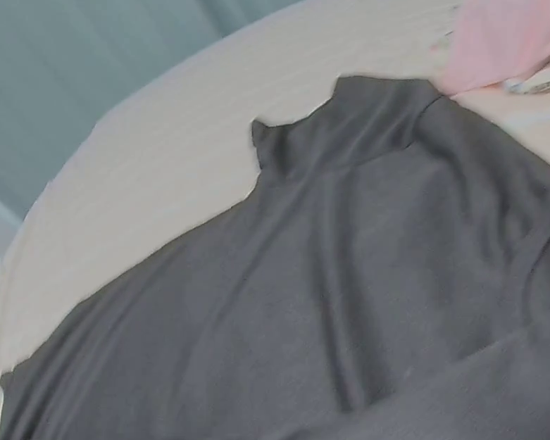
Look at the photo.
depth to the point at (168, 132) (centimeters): 67.3
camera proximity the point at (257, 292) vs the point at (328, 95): point at (257, 292)
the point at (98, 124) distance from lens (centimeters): 143.4
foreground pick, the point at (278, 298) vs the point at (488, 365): point at (488, 365)
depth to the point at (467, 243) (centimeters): 17.7
